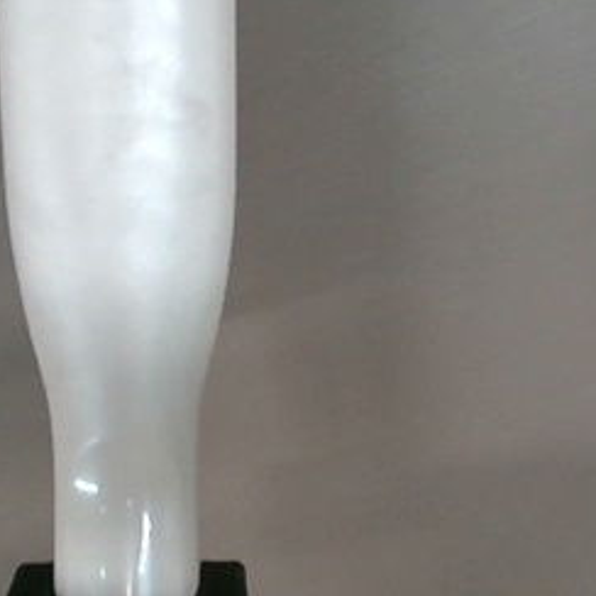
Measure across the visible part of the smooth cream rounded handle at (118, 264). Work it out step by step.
Real span: about 3.1 cm
Edge pixels: (17, 267), (225, 262)
Span in the image = sqrt((225 - 17)^2 + (267 - 262)^2) = 208 px
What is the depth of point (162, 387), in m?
0.135
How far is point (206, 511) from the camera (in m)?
0.213
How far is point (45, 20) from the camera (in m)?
0.132
